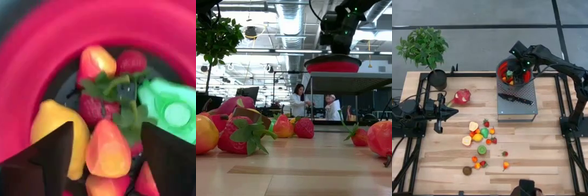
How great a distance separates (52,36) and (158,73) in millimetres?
93

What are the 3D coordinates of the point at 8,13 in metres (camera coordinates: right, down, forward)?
(-0.043, -0.040, 0.082)

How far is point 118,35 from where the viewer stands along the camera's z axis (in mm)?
133

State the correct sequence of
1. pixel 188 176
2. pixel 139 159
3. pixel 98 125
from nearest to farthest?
pixel 188 176 → pixel 98 125 → pixel 139 159

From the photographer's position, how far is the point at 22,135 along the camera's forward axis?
0.123 m

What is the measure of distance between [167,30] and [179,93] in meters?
0.049

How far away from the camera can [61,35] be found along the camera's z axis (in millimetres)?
115

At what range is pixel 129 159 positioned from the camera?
116 millimetres

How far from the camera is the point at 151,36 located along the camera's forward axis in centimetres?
13.2

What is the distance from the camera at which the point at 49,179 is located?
62 millimetres

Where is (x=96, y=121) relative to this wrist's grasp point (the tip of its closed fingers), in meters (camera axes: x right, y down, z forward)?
(-0.008, -0.002, 0.020)

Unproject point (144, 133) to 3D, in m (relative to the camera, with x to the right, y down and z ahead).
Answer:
(0.025, 0.019, 0.097)

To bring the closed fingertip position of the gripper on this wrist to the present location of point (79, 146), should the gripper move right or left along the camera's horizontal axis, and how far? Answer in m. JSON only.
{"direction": "left", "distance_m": 0.019}

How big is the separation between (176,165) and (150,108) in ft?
0.263

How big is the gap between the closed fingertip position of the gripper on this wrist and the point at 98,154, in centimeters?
1.8

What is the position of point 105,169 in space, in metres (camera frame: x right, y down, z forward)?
(0.005, 0.044, 0.110)

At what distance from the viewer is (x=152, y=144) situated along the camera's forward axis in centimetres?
8.8

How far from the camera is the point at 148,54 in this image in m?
0.149

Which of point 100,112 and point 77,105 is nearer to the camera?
point 100,112

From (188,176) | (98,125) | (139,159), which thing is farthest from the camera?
(139,159)

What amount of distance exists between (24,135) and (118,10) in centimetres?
10.7

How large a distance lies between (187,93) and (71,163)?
101 millimetres

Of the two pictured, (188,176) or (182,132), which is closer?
(188,176)

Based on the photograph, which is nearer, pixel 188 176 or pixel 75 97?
pixel 188 176

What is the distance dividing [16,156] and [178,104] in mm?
121

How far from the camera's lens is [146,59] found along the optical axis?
0.150m

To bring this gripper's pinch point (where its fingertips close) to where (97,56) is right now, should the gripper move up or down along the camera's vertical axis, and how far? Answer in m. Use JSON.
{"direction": "up", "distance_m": 0.049}
